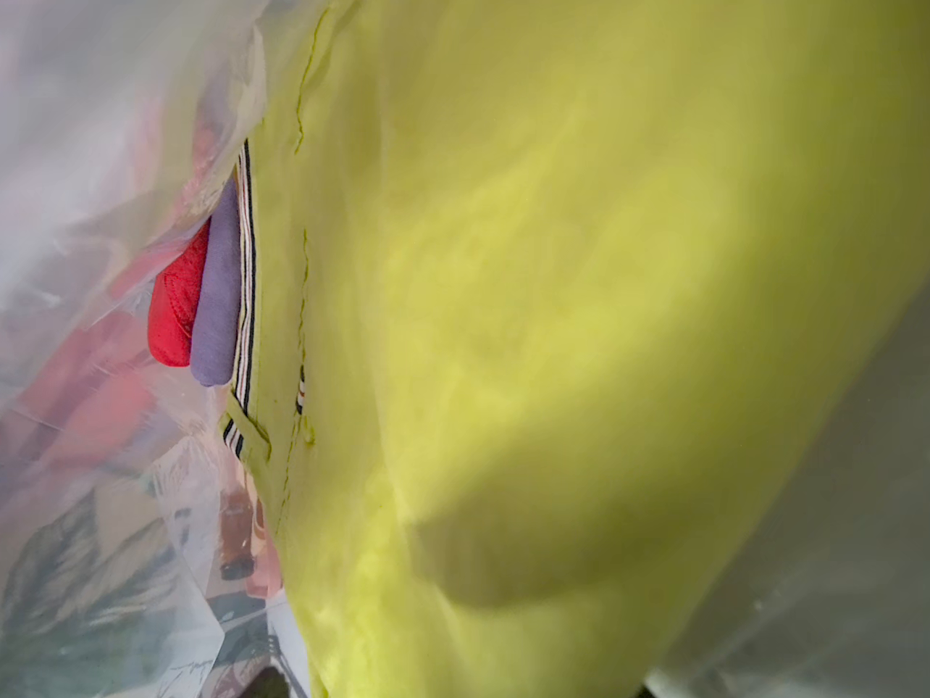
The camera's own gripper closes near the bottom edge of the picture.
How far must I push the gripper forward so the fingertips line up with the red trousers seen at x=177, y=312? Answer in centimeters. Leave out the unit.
32.6
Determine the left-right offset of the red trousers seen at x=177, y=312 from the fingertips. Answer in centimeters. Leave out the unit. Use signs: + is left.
21.7
